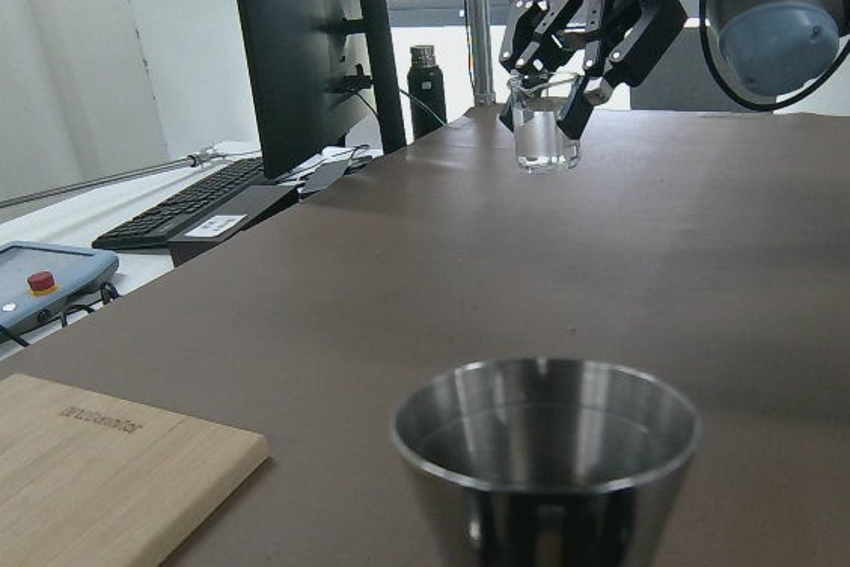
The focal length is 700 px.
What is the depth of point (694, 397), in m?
0.479
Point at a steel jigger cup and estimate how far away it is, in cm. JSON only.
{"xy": [550, 463], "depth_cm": 22.5}
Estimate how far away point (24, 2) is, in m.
2.157
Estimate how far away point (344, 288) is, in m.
0.673
